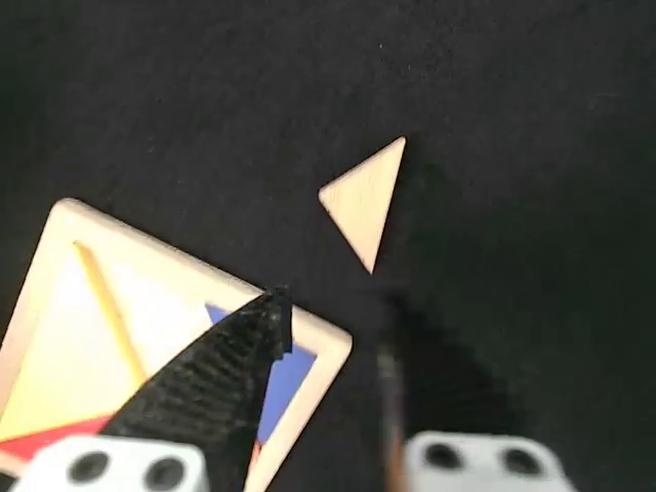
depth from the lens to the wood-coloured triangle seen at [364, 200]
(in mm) about 161 millimetres
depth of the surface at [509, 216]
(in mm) about 175 millimetres
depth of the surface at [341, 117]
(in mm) about 165 millimetres
